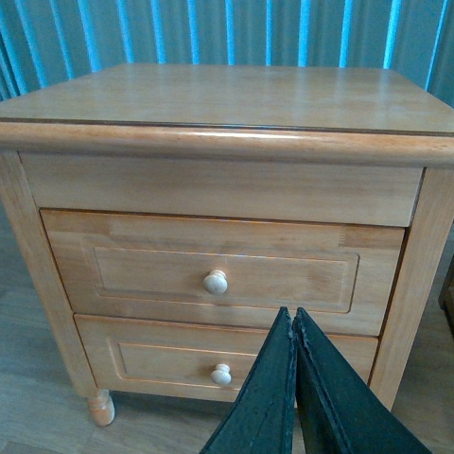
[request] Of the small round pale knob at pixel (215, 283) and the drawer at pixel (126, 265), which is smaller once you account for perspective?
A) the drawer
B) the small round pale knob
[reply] B
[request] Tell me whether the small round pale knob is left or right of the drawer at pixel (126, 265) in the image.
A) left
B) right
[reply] B
